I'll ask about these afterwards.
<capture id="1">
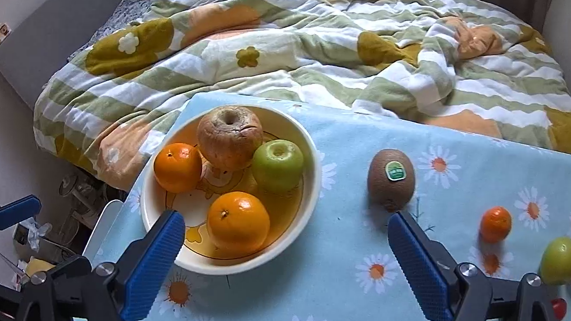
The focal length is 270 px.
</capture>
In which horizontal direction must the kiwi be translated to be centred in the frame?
left

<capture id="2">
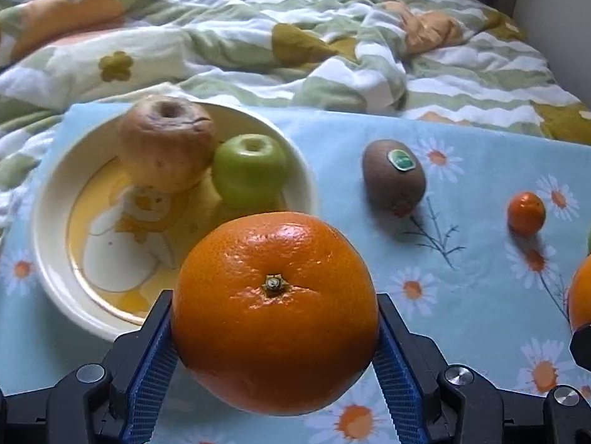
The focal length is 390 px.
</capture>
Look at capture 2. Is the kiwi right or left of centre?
right

